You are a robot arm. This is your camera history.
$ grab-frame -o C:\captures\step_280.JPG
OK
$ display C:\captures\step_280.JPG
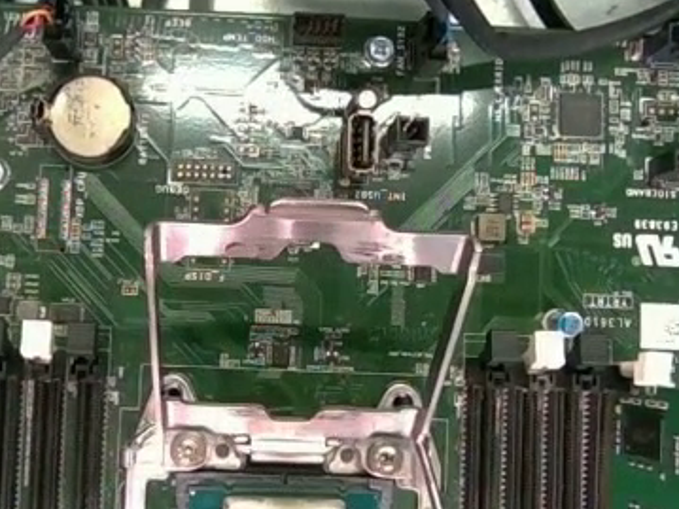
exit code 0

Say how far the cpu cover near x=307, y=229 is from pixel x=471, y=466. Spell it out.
Eight centimetres.

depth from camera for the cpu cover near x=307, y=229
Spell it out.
Thirteen centimetres.

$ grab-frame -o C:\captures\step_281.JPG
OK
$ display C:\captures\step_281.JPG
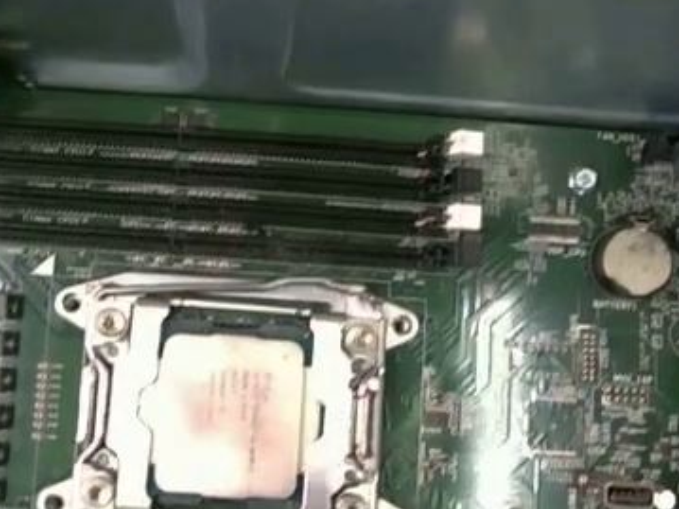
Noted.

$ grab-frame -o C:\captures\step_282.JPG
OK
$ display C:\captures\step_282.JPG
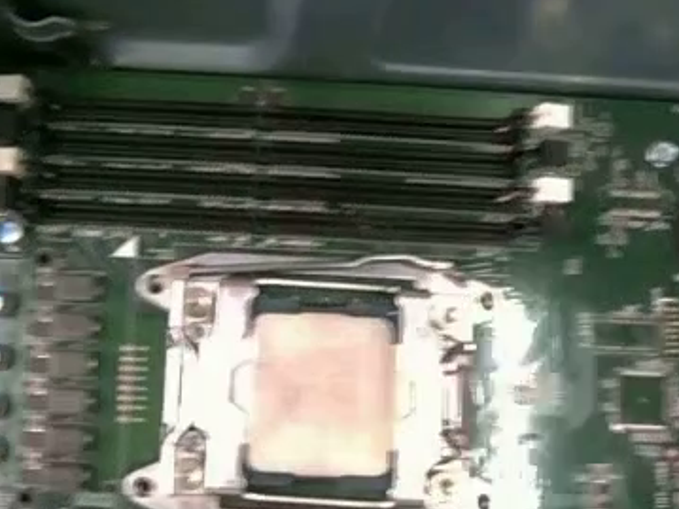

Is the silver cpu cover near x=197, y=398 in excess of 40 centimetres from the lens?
No.

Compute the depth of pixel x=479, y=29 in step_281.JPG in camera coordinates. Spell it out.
Eighteen centimetres.

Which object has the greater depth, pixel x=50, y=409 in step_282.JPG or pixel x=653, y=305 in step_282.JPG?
Pixel x=653, y=305 in step_282.JPG.

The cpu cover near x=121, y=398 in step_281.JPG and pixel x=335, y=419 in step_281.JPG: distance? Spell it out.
Six centimetres.

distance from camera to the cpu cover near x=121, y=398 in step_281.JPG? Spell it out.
Twenty centimetres.

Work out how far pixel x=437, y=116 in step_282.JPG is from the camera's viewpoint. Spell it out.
Twenty-two centimetres.

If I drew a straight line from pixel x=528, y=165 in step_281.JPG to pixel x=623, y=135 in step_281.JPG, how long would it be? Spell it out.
Three centimetres.

